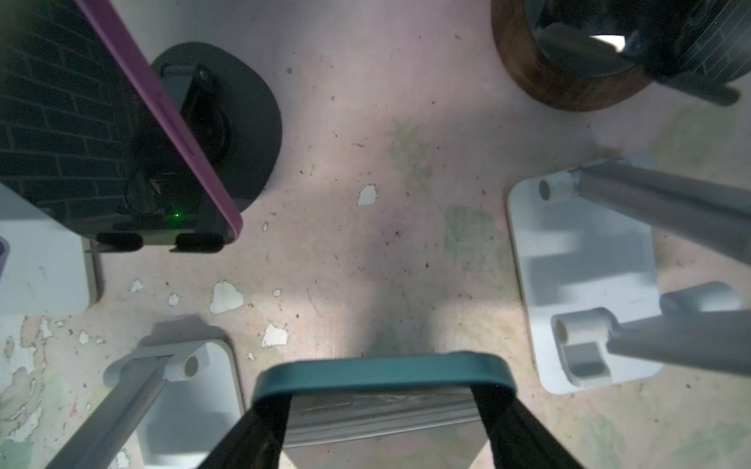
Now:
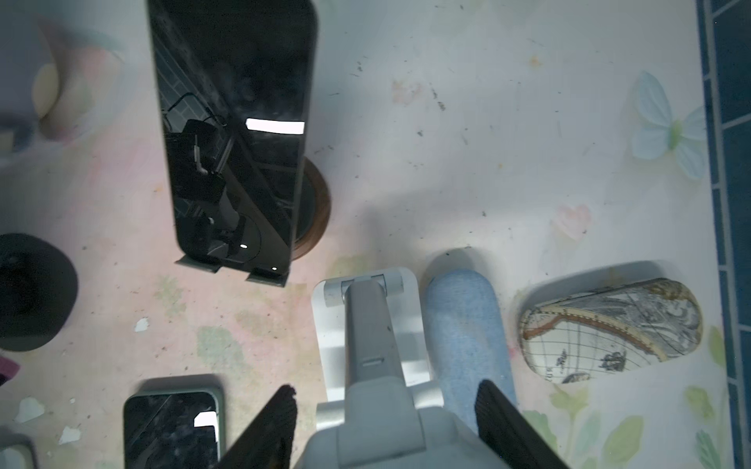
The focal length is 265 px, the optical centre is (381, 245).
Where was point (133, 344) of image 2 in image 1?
[355, 223]
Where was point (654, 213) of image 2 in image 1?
out of view
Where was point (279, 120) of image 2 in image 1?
out of view
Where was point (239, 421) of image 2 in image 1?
[497, 348]
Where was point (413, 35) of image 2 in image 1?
out of view
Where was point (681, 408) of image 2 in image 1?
out of view
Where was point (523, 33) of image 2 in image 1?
out of view
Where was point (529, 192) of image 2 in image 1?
out of view
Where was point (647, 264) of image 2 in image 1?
out of view
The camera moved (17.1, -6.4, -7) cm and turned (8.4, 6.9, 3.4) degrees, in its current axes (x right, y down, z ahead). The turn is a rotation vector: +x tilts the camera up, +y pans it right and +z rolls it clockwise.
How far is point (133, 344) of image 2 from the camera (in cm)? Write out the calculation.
Same point in image 1: (355, 223)
Lens distortion: small
Without the rotation = (355, 223) rotated by (-8.4, -6.9, -3.4) degrees = (322, 264)
Parallax in x = 322 - 133 = 189 px
Pixels from centre = 322 - 381 = -59 px
Depth = (focal length * move right - pixels from centre * move ahead) / parallax = (265 * 17.1 - (-59) * (-7)) / 189 = (4531.5 - 413) / 189 = 4118.5 / 189 = 21.8 cm
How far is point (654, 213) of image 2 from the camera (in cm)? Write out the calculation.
Same point in image 1: out of view, so can't triangulate
Depth: about 26.2 cm
